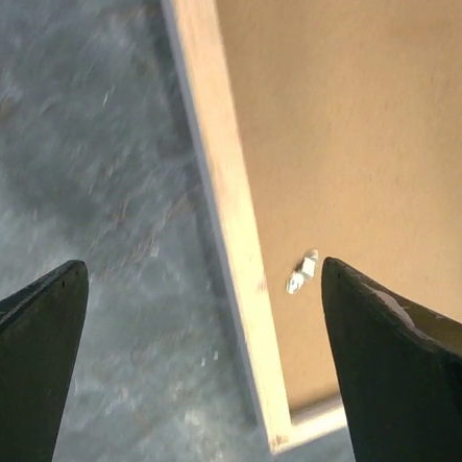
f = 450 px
In the pointing direction, the distance still to close between the jaws and the plain brown backing board at pixel <436, 80> is 97 mm.
Aligning the TCP with the plain brown backing board at pixel <436, 80> requires a shift to the right.
